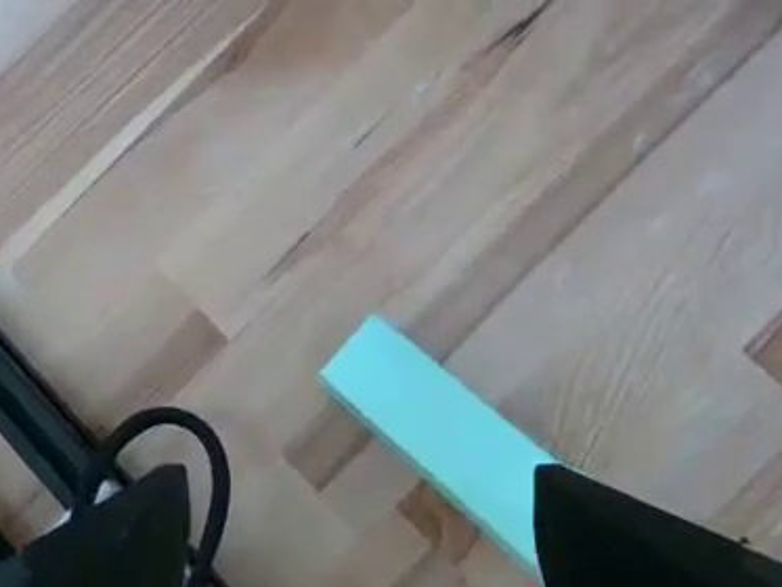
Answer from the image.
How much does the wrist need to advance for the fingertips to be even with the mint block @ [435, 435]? 8.9 cm
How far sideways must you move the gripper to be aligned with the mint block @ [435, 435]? right 2.9 cm
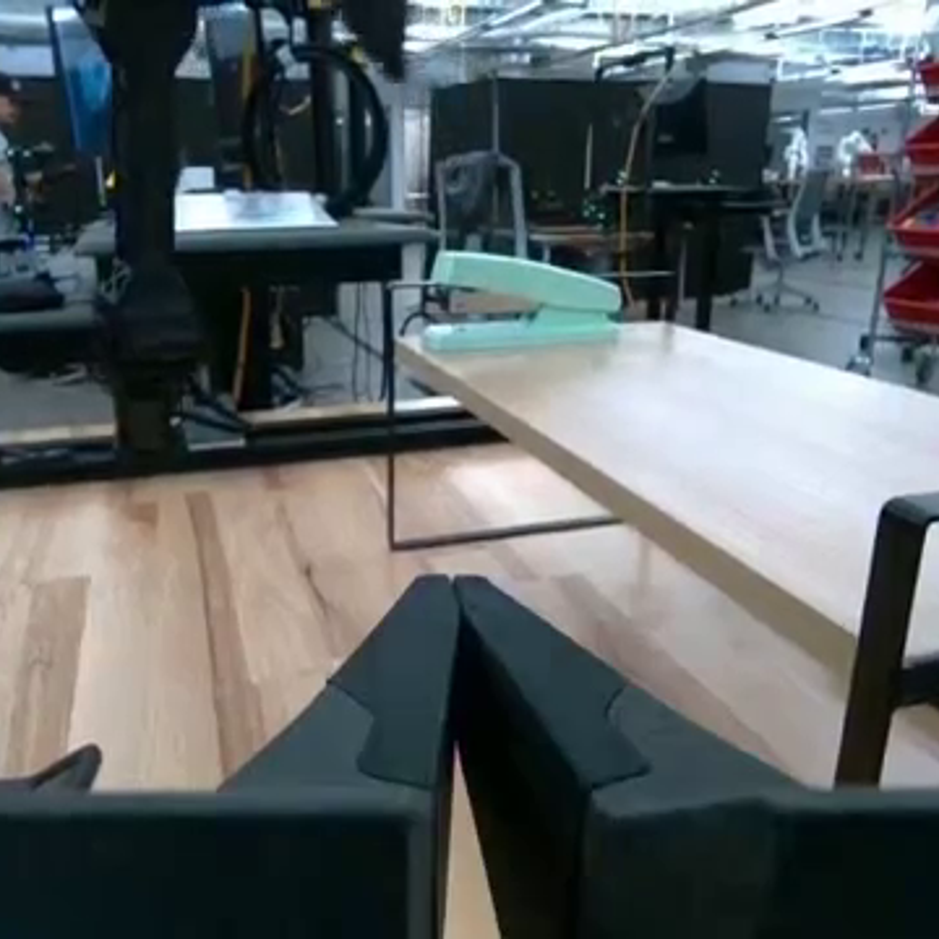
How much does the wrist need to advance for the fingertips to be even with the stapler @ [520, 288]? 42.7 cm
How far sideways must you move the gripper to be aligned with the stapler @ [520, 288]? right 7.5 cm
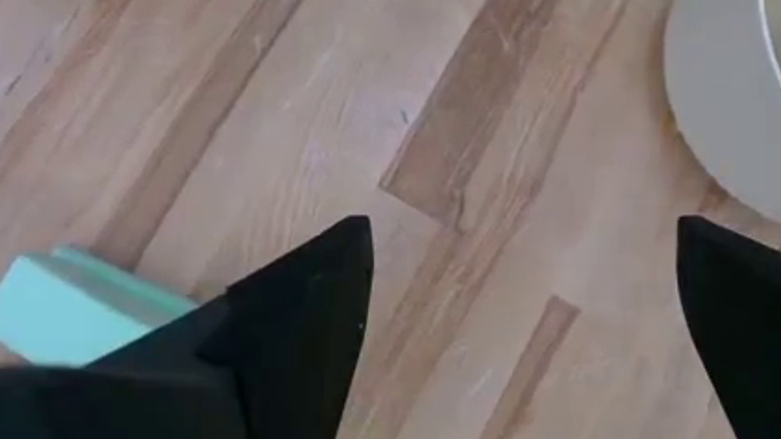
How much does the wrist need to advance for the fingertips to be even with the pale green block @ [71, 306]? 7.2 cm
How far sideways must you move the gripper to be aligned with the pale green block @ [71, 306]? left 14.6 cm
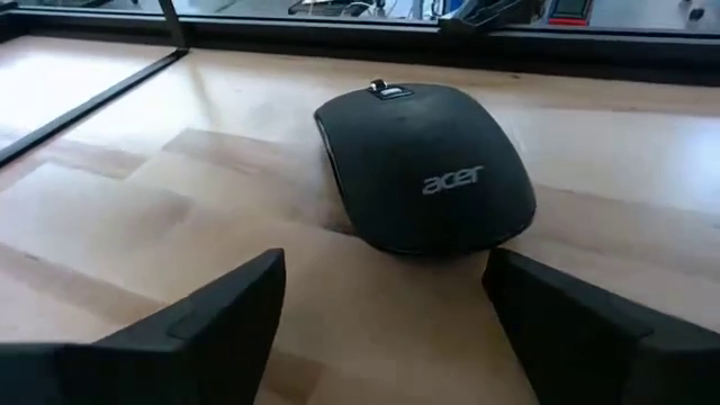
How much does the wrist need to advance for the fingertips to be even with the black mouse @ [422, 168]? 3.3 cm
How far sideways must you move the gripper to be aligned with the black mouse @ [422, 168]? right 1.3 cm
